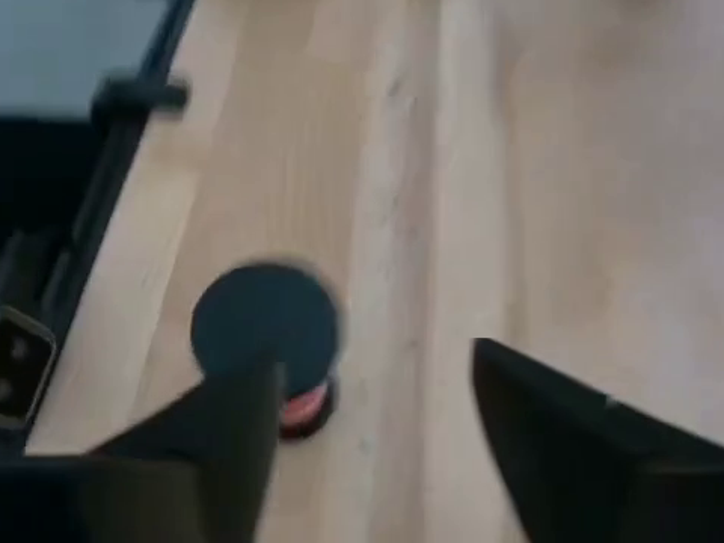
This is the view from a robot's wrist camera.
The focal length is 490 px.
[request] How much more depth does the spot at pixel column 715, row 50 have than the spot at pixel column 481, row 263?
A: 1.6 inches B: 3.5 inches
[reply] B
[request] Give the depth of the spot at pixel column 379, row 138 relative to the camera.
A: 22.4 inches B: 12.0 inches C: 6.5 inches
[reply] B
[request] Let me know the depth of the spot at pixel column 18, row 409.
A: 2.4 inches B: 1.3 inches C: 4.4 inches D: 7.9 inches
[reply] D
[request] is the spot at pixel column 239, row 187 further away than 30 inches from cam
A: No B: Yes
[reply] A
[request] camera to the spot at pixel column 199, row 457 distance pls
A: 2.3 inches B: 3.6 inches
[reply] A
